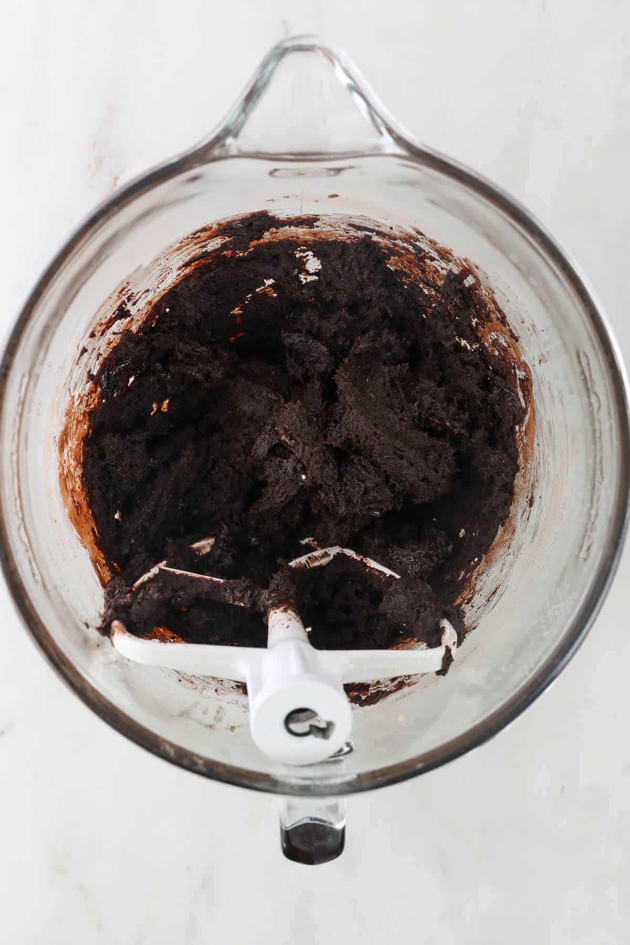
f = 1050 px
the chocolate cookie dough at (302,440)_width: 16 centimetres
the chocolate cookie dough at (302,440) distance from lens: 37 centimetres
